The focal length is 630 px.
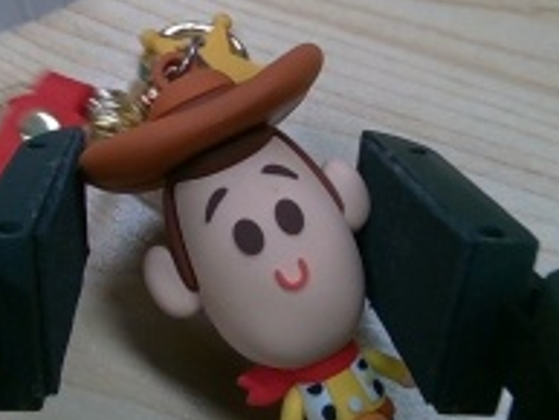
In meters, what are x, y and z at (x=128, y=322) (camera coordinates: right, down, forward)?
(-0.027, 0.020, 0.110)

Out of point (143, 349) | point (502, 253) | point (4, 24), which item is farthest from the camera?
point (4, 24)

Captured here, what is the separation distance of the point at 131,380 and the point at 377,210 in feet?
0.165

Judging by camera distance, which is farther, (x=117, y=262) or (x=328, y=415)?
(x=117, y=262)

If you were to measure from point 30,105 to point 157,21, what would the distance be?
3.5 centimetres

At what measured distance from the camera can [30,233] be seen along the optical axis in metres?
0.065

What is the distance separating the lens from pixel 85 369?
10.6 cm

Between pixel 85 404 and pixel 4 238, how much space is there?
49 mm

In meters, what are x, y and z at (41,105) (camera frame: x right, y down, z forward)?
(-0.049, -0.021, 0.123)

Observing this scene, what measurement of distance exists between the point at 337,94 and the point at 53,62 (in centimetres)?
6.1

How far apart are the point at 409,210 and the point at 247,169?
0.021 metres

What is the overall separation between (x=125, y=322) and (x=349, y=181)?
0.048m

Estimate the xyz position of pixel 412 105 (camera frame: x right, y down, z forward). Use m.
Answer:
(0.027, -0.022, 0.136)

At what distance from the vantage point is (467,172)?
130mm

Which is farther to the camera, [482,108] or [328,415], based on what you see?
[482,108]

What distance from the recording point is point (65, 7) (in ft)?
0.446

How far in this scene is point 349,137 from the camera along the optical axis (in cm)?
13.1

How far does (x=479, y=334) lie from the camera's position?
75 millimetres

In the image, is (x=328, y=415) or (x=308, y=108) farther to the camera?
(x=308, y=108)

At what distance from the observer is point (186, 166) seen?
8.1cm

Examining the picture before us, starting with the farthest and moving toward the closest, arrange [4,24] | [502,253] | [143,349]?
[4,24] > [143,349] > [502,253]

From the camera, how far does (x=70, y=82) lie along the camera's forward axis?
12.5 centimetres

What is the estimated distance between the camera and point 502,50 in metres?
0.144
